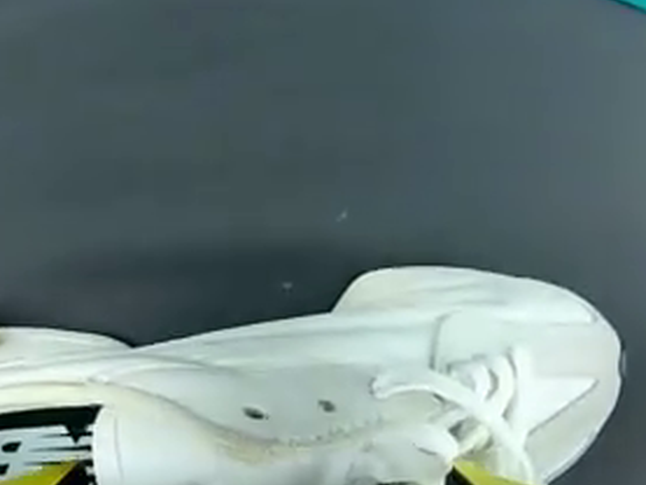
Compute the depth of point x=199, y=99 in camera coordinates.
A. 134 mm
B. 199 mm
B. 199 mm
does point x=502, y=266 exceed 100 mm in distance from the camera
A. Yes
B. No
A. Yes
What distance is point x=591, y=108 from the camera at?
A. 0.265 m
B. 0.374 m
A. 0.265 m
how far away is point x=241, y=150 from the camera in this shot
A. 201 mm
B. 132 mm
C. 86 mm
A. 201 mm
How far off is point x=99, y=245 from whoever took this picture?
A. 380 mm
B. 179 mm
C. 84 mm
B. 179 mm
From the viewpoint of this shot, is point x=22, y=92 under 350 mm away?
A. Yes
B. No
A. Yes
